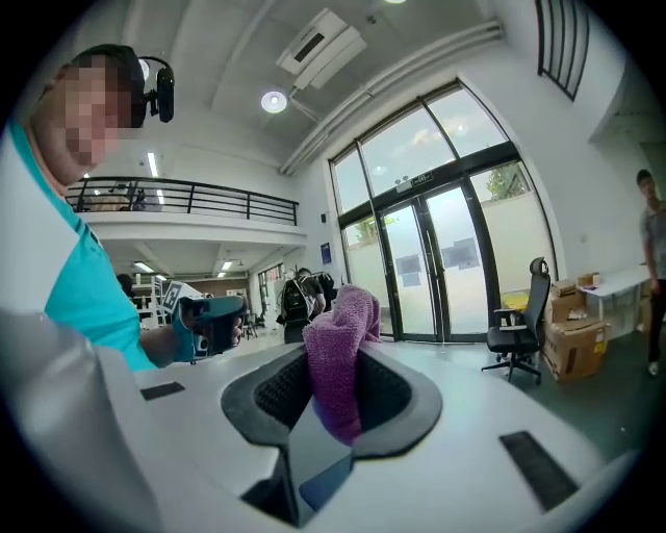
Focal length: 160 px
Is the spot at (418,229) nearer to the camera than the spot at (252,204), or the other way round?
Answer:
spot at (418,229)
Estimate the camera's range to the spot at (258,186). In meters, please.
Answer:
3.44
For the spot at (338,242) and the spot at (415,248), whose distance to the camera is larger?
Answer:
spot at (338,242)
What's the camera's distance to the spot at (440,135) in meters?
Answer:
1.96
